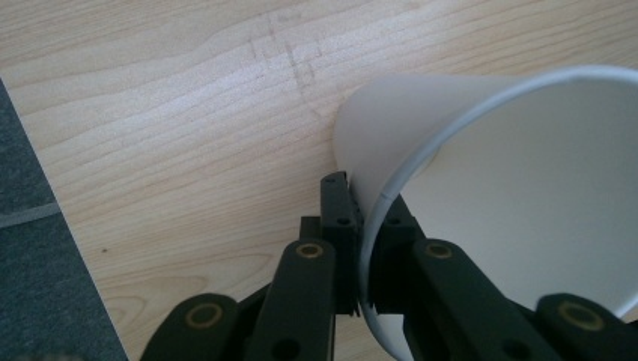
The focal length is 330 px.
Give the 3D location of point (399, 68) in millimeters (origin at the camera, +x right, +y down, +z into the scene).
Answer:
(46, -65, 188)

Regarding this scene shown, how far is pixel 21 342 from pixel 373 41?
1.267 m

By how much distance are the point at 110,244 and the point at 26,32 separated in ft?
0.386

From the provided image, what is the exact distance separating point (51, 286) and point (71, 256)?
0.347ft

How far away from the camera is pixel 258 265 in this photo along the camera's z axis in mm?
195

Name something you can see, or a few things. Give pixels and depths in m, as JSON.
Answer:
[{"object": "cup", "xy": [519, 181], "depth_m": 0.149}]

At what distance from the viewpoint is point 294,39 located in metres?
0.180

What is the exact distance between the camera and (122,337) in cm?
19.1

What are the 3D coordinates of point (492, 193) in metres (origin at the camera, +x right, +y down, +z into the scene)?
(0.087, 0.006, 0.163)

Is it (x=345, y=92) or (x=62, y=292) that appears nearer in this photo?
(x=345, y=92)

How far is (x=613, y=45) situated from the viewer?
200 mm

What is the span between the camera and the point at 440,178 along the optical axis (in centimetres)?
18.4

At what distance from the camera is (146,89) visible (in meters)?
0.175

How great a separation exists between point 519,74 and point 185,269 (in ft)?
0.758

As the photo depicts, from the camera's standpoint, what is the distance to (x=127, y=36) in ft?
0.562

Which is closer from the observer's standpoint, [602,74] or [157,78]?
[602,74]

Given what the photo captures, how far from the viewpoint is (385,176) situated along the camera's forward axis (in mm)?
79
